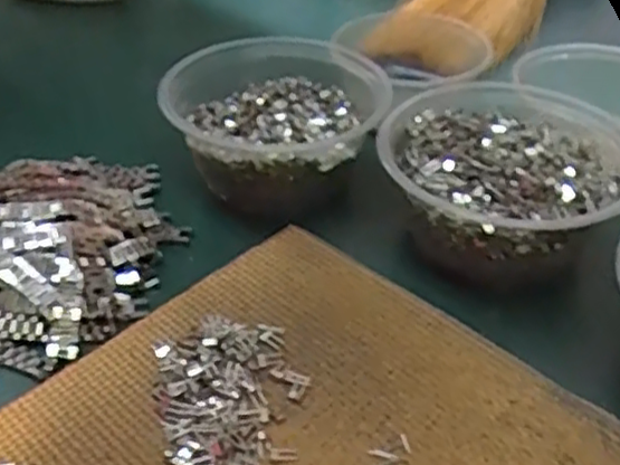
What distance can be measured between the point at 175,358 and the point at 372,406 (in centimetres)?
9.3

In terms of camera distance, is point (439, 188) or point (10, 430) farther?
point (439, 188)

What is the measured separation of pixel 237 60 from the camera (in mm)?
497

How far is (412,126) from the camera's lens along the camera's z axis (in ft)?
1.418

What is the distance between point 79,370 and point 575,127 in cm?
29.6

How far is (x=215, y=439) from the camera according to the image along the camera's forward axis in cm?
32.4

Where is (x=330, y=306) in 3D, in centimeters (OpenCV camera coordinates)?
(1.0, 3.8, 39.3)

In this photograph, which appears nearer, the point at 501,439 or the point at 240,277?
the point at 501,439

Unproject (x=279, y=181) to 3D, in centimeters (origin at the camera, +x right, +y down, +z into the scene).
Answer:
(-1.7, -2.9, 43.5)

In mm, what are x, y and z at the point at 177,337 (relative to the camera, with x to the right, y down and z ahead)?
(-64, 50, 372)

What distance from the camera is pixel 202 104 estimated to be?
496 millimetres

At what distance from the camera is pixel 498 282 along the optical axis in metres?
0.405

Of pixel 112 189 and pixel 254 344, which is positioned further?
pixel 112 189

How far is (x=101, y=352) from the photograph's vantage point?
0.367 metres

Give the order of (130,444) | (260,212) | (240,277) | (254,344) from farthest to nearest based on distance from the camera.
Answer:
(260,212) → (240,277) → (254,344) → (130,444)

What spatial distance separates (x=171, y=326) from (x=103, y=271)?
0.052 meters

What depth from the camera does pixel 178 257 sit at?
1.441ft

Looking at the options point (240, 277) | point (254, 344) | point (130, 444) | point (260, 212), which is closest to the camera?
point (130, 444)

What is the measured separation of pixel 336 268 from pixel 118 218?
0.405 feet

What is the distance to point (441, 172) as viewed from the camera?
0.408 metres

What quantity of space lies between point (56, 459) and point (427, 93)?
0.945ft

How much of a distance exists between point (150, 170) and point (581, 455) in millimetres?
297

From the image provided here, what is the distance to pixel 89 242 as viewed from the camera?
40.0cm
